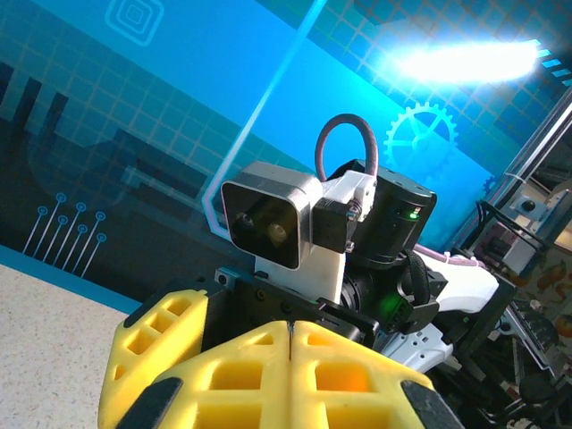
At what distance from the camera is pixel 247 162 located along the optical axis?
657 millimetres

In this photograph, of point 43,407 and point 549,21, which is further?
point 549,21

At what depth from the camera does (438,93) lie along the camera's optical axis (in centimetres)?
66.5

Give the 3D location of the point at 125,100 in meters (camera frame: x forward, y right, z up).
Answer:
(0.595, -0.276, 0.195)

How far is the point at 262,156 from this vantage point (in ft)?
2.16

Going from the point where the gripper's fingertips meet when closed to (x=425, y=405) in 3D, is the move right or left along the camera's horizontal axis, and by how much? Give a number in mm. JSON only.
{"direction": "right", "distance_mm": 22}

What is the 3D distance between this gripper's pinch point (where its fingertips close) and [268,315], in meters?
0.09

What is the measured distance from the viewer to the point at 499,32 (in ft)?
2.11

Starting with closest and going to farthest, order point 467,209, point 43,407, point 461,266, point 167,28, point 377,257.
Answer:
point 377,257, point 461,266, point 43,407, point 167,28, point 467,209

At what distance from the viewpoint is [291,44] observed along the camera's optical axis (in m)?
0.60

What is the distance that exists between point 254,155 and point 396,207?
46.8 centimetres

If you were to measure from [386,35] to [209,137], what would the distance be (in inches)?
14.42

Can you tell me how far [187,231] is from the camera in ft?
2.25

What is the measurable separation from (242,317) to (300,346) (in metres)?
0.12

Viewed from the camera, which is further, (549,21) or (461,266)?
(549,21)

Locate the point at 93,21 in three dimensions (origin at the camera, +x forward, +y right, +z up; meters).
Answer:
(0.552, -0.309, 0.308)

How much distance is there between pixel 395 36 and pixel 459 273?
452mm

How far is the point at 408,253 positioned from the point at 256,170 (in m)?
0.16

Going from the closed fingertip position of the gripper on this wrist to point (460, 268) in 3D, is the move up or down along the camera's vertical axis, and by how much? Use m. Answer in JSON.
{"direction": "down", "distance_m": 0.028}

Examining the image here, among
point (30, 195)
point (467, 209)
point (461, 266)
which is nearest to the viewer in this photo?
point (461, 266)

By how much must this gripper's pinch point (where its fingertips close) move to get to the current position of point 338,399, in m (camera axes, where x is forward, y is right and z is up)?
(-0.035, 0.008, 0.003)

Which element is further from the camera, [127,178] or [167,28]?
[127,178]

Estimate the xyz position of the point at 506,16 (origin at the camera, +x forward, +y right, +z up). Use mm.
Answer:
(636, 407, 365)

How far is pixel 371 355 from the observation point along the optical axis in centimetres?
7.2

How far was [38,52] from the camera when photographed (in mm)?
556

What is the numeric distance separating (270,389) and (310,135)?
2.045 ft

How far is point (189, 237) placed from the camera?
0.69 metres
